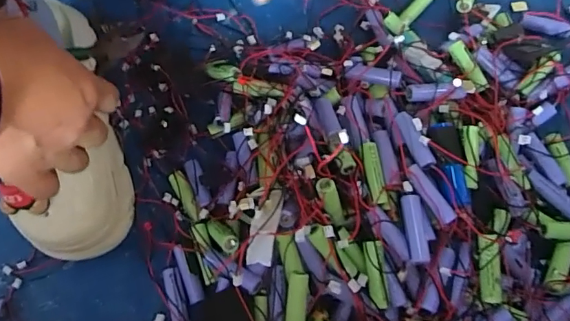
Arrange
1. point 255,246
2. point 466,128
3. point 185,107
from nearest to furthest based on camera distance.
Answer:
1. point 255,246
2. point 466,128
3. point 185,107

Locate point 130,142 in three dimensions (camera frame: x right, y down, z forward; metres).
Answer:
(-0.142, -0.016, 0.434)

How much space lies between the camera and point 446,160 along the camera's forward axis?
0.378 metres

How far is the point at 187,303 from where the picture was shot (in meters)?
0.392

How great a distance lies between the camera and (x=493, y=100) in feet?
1.436

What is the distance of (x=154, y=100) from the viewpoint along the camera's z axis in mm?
452

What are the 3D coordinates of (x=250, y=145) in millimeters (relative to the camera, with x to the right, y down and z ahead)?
(-31, -13, 416)

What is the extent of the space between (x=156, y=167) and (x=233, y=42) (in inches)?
5.92

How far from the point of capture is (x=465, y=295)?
14.96 inches

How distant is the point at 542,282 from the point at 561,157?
0.375 ft

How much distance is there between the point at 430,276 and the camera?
1.218 ft

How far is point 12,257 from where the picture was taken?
0.406 m

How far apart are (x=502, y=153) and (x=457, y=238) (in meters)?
0.085

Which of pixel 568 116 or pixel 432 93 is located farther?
pixel 568 116

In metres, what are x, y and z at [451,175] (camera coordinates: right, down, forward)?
(0.127, 0.011, 0.378)

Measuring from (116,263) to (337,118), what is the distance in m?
0.227

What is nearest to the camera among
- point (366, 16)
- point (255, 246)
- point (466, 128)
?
point (255, 246)

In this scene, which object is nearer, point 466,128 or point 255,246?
point 255,246

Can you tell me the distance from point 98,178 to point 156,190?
0.068 meters

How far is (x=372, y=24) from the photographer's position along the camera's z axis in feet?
1.589

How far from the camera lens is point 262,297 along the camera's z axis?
0.375 m

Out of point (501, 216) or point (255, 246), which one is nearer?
point (255, 246)

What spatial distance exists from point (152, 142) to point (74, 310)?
0.516 feet
